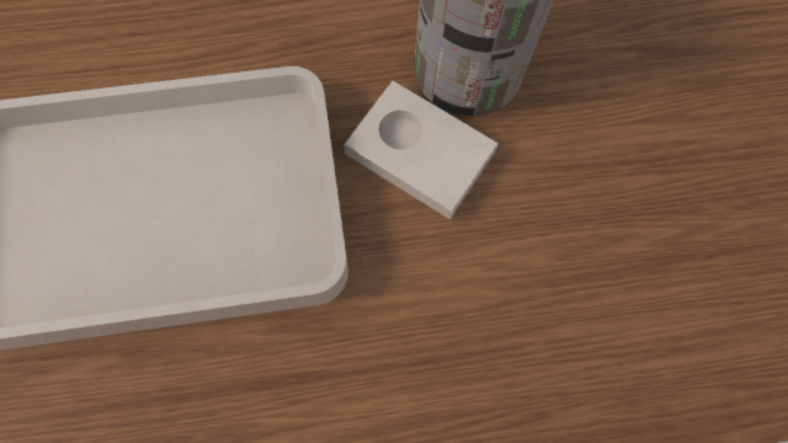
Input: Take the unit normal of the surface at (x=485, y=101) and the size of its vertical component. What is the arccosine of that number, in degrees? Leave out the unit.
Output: 90
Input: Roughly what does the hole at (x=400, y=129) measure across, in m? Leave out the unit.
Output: 0.025
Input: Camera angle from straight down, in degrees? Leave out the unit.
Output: 19
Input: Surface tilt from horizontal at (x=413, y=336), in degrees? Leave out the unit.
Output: 0
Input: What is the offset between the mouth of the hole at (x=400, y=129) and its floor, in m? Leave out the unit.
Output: 0.010
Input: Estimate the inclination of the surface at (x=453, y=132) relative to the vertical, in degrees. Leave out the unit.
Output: 90
